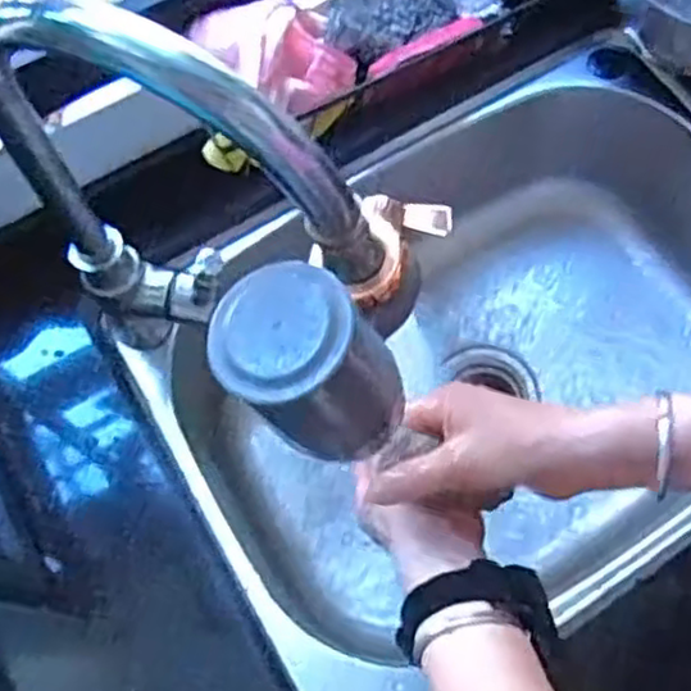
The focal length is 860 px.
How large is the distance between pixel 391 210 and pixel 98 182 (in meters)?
0.322

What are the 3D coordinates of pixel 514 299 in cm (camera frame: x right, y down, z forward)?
(18.0, -5.1, 89.2)

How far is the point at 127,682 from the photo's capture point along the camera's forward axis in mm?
640

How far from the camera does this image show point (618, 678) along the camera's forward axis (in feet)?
1.906

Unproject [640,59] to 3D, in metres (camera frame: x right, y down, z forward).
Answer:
(0.272, -0.265, 0.755)

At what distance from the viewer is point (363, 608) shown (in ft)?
2.600

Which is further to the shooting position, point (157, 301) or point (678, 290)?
point (678, 290)

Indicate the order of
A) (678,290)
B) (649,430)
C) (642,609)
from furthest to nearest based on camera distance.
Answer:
(678,290), (642,609), (649,430)

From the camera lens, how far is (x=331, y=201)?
1.211 feet

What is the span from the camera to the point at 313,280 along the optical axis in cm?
34.4

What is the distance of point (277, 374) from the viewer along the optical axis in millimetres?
334

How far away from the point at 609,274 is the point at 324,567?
0.415 metres

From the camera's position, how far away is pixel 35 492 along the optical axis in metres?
0.676

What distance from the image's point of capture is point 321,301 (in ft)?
1.115

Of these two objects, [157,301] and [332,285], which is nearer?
[332,285]

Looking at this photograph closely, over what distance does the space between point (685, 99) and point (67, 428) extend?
0.598 metres

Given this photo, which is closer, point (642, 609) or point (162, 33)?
point (162, 33)

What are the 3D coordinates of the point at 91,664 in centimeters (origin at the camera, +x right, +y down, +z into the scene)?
(-18.2, 22.8, 65.7)

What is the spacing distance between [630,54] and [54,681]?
725 millimetres

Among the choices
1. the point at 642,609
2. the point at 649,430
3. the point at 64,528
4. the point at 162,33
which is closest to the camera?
the point at 162,33

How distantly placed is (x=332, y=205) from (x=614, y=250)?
1.977ft

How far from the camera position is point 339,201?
0.370 m

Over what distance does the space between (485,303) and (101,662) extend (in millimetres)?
483
